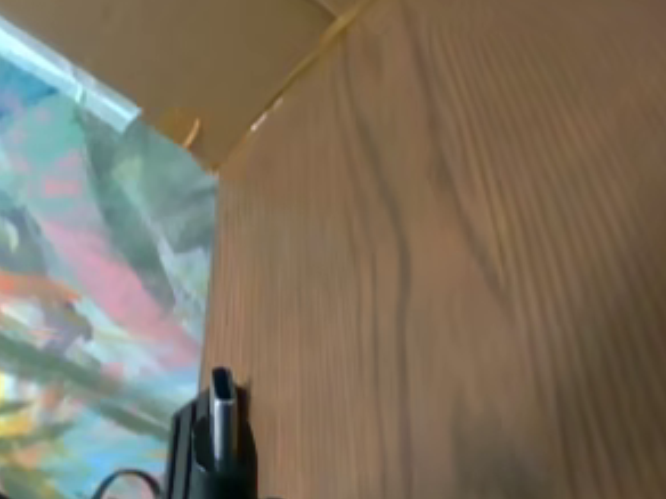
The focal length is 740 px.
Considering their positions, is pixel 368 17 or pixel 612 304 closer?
pixel 612 304

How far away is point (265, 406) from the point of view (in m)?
0.49

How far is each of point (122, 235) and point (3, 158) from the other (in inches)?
6.60

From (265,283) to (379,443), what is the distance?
0.22 m

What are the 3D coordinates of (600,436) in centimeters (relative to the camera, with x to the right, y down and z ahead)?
(10.0, 7.1, 29.7)

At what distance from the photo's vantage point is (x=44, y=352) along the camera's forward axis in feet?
3.35

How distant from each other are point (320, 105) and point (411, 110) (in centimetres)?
15.1

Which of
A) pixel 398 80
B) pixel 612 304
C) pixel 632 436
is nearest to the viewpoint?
pixel 632 436

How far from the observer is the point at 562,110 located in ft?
1.37

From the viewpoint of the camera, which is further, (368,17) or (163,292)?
(163,292)

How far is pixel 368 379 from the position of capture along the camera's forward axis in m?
0.42

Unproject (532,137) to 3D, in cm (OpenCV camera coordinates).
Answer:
(10.4, -5.9, 42.6)

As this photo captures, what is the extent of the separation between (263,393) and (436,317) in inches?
6.01

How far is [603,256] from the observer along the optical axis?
0.34 metres

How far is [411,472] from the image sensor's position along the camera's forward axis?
35.9 centimetres

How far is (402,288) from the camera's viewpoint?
44.2cm

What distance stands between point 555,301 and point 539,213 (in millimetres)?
57

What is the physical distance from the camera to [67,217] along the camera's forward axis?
34.35 inches

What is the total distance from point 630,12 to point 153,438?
941 millimetres

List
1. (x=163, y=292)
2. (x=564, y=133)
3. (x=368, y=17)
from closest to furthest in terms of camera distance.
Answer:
(x=564, y=133) → (x=368, y=17) → (x=163, y=292)

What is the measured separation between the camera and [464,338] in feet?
1.25

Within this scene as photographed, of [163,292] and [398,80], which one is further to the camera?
[163,292]

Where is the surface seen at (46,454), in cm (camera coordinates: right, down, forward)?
(-48.0, 34.6, 117.2)
